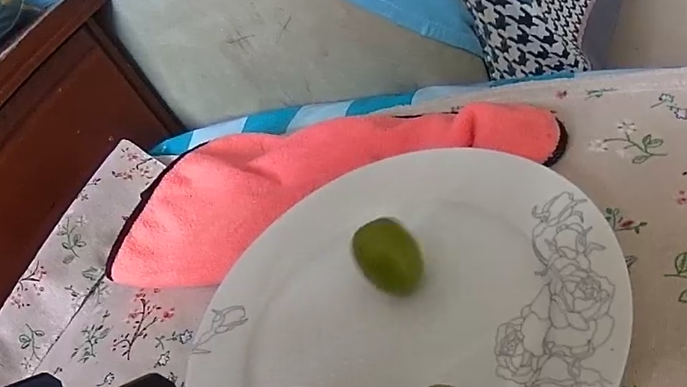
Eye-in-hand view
Prompt: Scanning the photo from its left edge to its right, does the centre come after or before the pink towel located at (228, 189)?
Response: after

Prompt: If the photo were rotated 180 degrees, which side would the pink towel located at (228, 189) end up on, left or right?
Response: right

